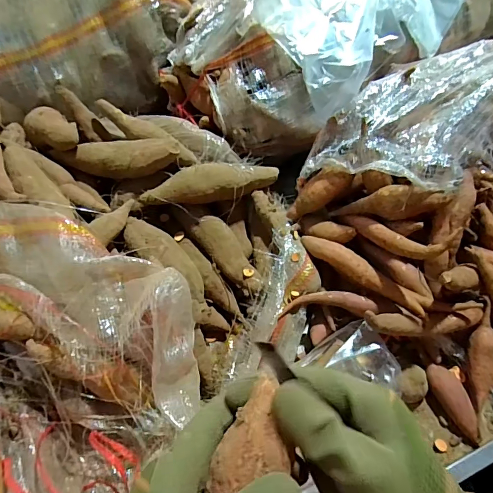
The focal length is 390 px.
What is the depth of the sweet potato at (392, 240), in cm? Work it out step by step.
Endpoints: (341, 220), (453, 239)
Actual size ≈ 14.3 cm
Apparent size = √((453 − 341)² + (239 − 220)²) = 114 px
Depth = focal length × actual size / apparent size = 390 × 14.3 / 114 = 48.9 cm
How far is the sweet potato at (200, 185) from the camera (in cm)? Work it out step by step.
Endpoints: (138, 197), (277, 177)
Actual size ≈ 20.2 cm
Apparent size = √((277 − 138)² + (197 − 177)²) = 140 px
Depth = focal length × actual size / apparent size = 390 × 20.2 / 140 = 56.3 cm
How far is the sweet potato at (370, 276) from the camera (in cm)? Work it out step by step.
Endpoints: (303, 236), (425, 316)
Actual size ≈ 19.2 cm
Apparent size = √((425 − 303)² + (316 − 236)²) = 146 px
Depth = focal length × actual size / apparent size = 390 × 19.2 / 146 = 51.3 cm
